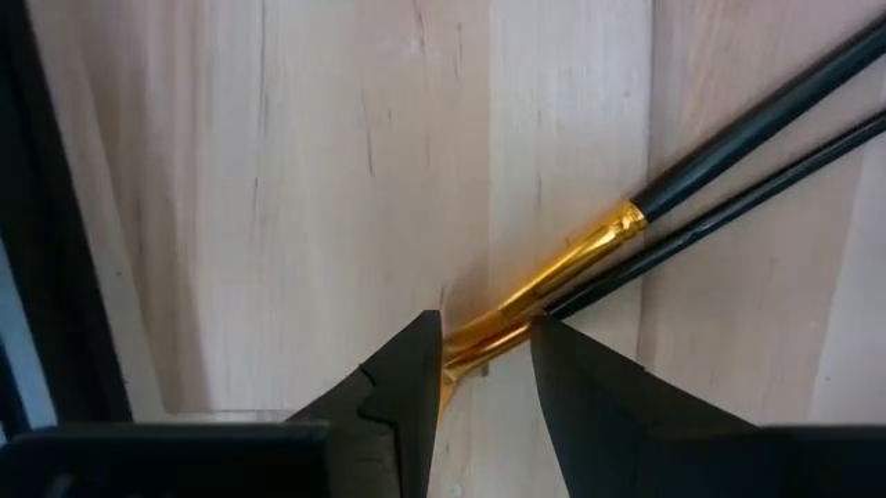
vertical error from the tool axis to the gold ferrule seen at x=493, y=332, wrist view ... 0.1 cm down.
